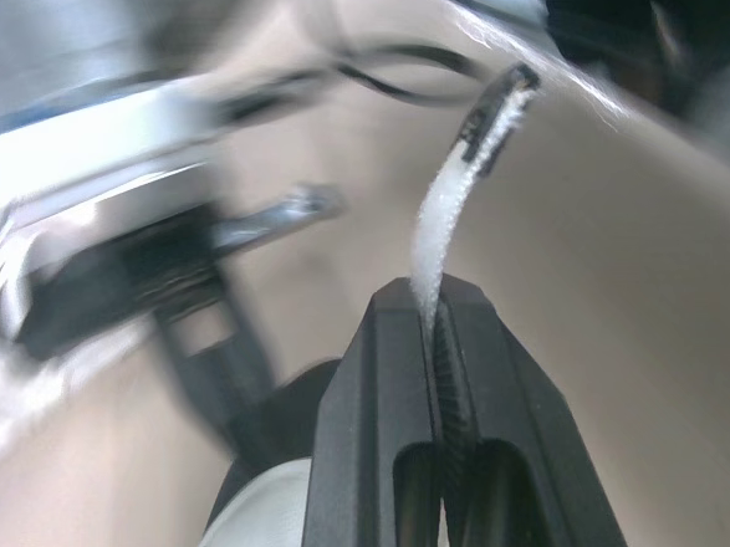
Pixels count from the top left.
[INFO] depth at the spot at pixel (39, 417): 29.2 cm
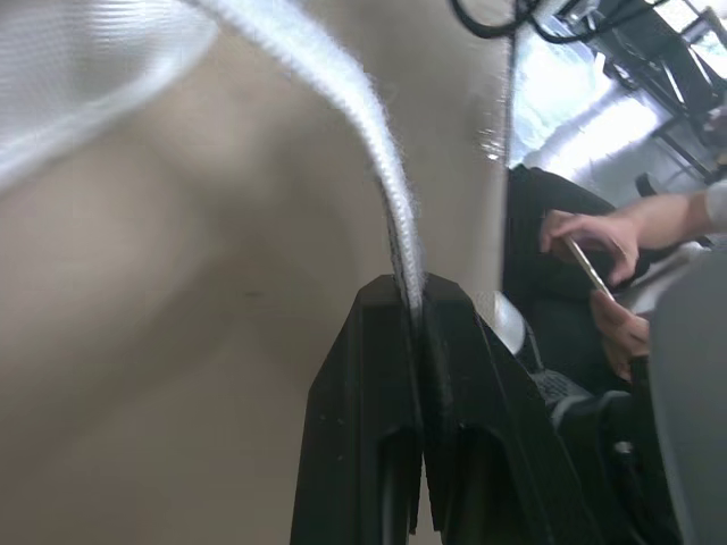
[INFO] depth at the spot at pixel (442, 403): 6.2 cm
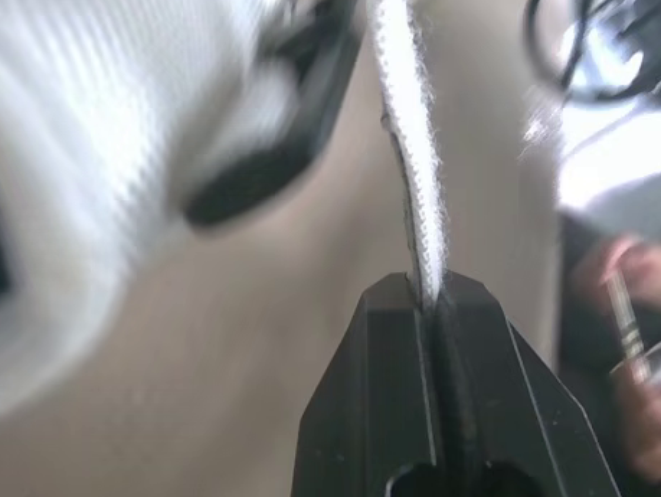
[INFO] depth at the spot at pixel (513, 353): 6.7 cm
